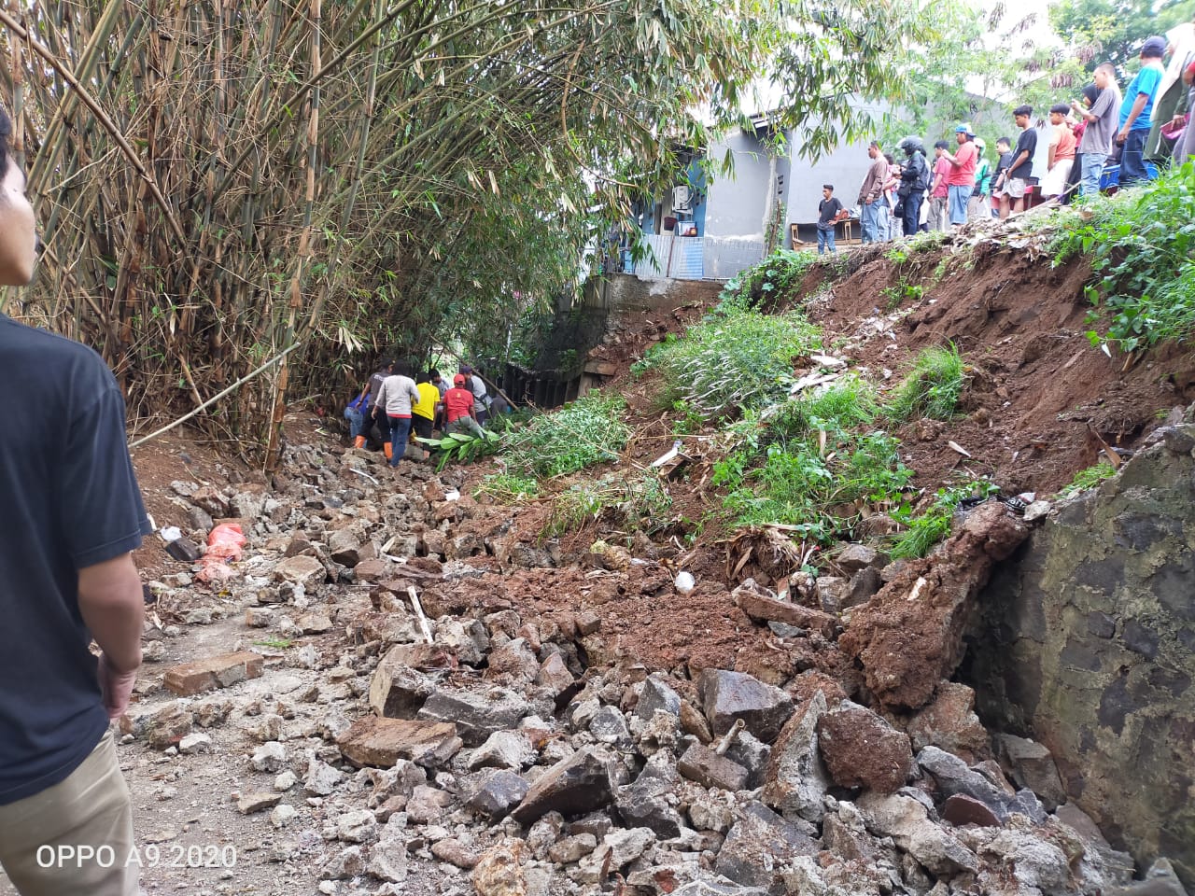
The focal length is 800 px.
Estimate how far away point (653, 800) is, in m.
2.439
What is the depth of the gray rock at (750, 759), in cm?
271.3
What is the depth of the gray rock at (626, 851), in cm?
228.5
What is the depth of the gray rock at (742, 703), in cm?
287.7
